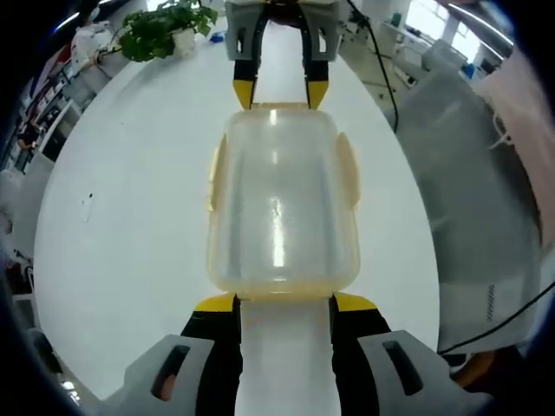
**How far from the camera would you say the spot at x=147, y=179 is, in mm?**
221 millimetres.

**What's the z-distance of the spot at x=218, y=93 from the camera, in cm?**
30 centimetres.

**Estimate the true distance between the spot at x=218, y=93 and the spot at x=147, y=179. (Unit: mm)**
213 millimetres.

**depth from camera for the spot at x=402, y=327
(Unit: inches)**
6 inches.

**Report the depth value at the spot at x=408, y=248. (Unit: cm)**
19 centimetres.

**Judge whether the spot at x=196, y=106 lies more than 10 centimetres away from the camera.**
Yes.

